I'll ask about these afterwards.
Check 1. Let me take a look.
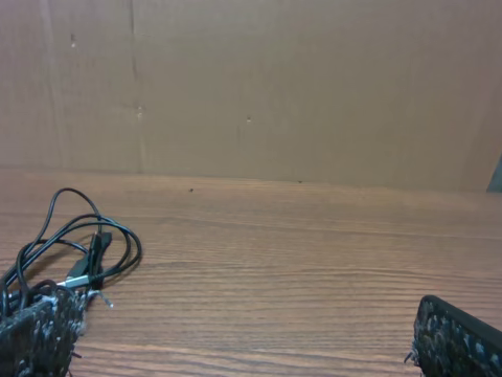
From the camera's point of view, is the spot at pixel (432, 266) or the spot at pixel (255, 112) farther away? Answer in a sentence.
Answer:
The spot at pixel (255, 112) lies farther out.
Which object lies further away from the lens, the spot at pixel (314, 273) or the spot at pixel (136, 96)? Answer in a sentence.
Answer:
That would be the spot at pixel (136, 96).
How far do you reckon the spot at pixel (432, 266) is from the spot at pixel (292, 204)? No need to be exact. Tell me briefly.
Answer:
Just about 22 cm.
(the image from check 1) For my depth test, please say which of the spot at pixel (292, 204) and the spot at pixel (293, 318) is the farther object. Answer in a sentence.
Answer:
The more distant is the spot at pixel (292, 204).
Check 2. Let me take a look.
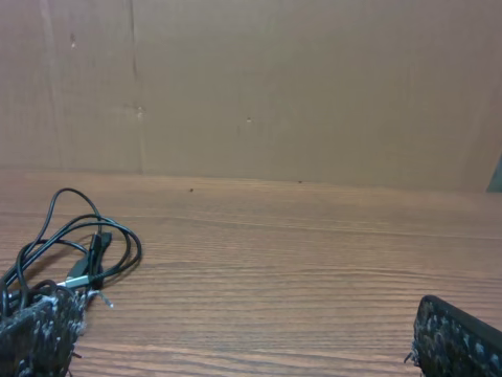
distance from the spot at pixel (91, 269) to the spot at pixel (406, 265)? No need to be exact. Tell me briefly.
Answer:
37 cm or so.
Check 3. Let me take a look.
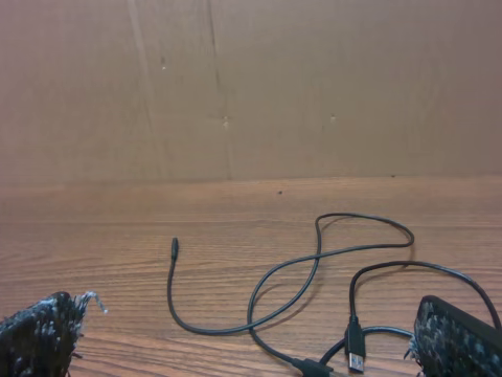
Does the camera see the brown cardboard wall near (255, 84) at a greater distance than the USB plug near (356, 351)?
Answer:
yes
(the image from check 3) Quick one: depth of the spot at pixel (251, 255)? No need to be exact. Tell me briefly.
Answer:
Maybe 44 cm.
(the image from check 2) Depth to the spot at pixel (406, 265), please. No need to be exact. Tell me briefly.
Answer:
About 42 cm from the camera.
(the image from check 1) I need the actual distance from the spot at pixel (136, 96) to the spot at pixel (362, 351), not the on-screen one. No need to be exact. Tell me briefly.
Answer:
About 51 cm.
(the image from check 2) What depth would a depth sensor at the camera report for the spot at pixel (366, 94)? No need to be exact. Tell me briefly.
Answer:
Close to 57 cm.
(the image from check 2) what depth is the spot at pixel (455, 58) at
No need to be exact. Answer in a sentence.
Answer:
The depth is 54 cm.
